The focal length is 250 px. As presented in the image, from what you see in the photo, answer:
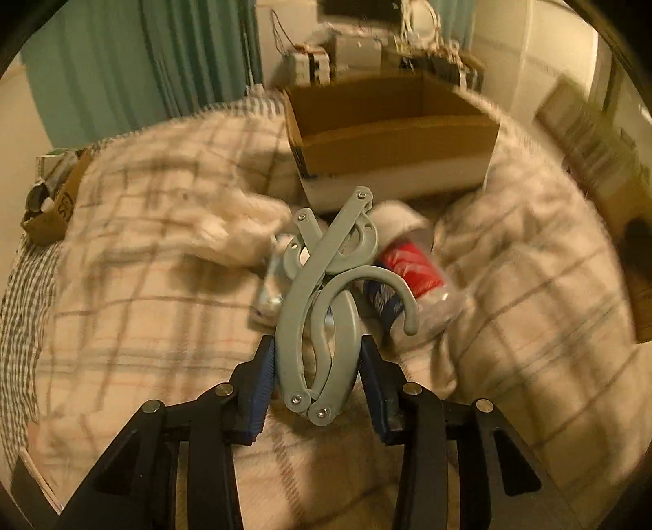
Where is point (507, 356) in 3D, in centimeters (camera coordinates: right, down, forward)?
(11.6, 4.7, 11.5)

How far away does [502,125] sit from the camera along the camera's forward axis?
29.9cm

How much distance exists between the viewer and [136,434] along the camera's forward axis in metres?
0.050

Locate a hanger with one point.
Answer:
(326, 309)

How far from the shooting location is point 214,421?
2.45 inches

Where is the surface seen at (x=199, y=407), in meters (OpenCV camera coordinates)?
(-0.038, 0.041, 0.067)

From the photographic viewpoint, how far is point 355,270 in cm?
12.4

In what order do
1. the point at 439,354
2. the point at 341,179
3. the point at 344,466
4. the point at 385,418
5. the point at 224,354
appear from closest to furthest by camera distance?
the point at 385,418
the point at 344,466
the point at 224,354
the point at 439,354
the point at 341,179

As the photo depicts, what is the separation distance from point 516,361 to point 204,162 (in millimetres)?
356

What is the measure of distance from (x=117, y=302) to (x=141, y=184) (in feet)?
0.595

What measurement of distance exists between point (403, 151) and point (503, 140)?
29.0 cm

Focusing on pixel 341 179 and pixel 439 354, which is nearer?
pixel 439 354

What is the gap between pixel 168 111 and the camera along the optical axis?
1.563m

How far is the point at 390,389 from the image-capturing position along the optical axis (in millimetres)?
79

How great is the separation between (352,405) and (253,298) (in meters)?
0.093

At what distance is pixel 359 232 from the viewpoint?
0.134m

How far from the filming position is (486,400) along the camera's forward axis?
0.214 feet

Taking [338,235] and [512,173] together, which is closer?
[338,235]
